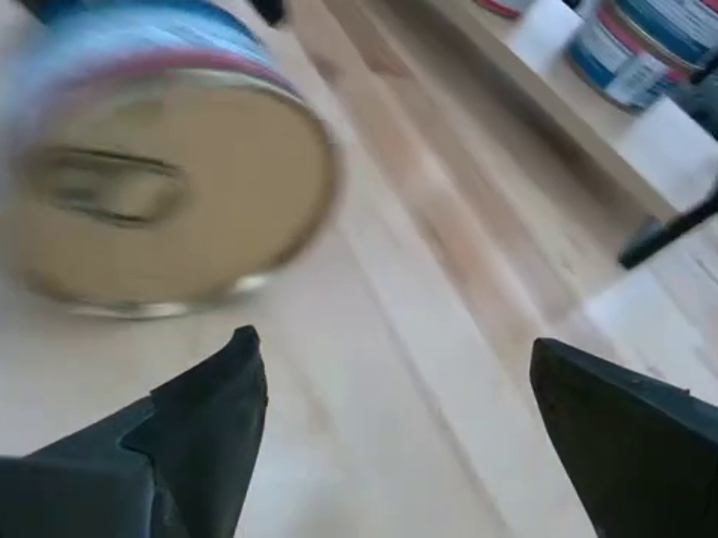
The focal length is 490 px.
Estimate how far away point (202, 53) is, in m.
0.105
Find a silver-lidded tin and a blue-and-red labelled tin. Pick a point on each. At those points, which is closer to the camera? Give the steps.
Silver-lidded tin: at (172, 165), depth: about 11.6 cm
Blue-and-red labelled tin: at (626, 66), depth: about 31.6 cm
Comparison: 11.6 < 31.6
Closer to the camera: silver-lidded tin
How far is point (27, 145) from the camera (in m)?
0.100
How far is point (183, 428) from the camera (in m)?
0.066
